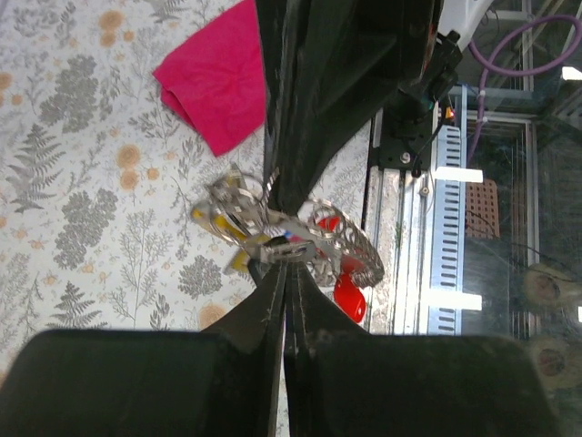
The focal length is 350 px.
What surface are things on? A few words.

A pale, plant-patterned table covering

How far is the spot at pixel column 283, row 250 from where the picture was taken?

14.8 centimetres.

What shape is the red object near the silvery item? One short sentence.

The part in view is rounded, like an oval.

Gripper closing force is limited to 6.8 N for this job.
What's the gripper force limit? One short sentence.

The gripper force limit is 6.8 N.

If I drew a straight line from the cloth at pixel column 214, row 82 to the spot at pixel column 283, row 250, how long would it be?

46.2 centimetres.

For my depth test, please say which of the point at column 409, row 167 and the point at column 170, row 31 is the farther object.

The point at column 170, row 31.

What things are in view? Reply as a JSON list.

["pinkish-red cloth", "patterned table covering", "black gripper parts", "blurry silvery item", "red rounded object", "yellow object", "purple cable", "metal rail"]

